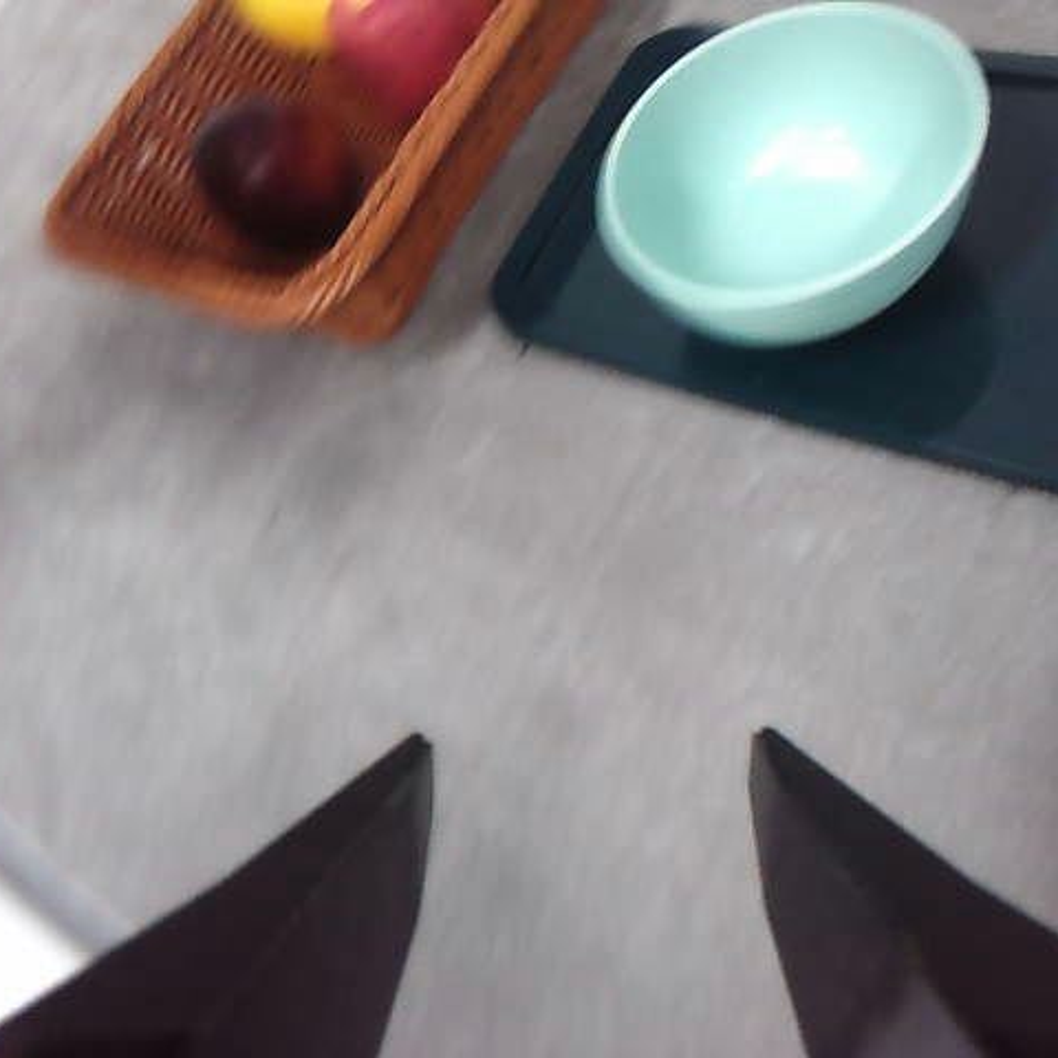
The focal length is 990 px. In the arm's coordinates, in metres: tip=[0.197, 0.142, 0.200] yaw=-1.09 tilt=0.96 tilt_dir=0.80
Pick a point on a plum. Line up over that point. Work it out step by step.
Plum: pixel (276, 168)
Where the gripper would land: (854, 949)
Error right in the picture ~ -0.185 m
Error up in the picture ~ 0.298 m
Picture right, in the arm's axes = (cos(yaw), sin(yaw)) = (cos(-1.09), sin(-1.09)) = (0.462, -0.887)
Picture up, in the arm's axes = (-sin(yaw), cos(yaw)) = (0.887, 0.462)
Move = error right * picture right + error up * picture up = -0.185 * (0.462, -0.887) + 0.298 * (0.887, 0.462) = (0.179, 0.302) m
New position = tip + move = (0.197, 0.142) + (0.179, 0.302) = (0.376, 0.444) m
Length of the move = sqrt(0.179**2 + 0.302**2) = 0.351 m
Lined up before the move (within 0.02 m)? 0.351 >= 0.02, so no
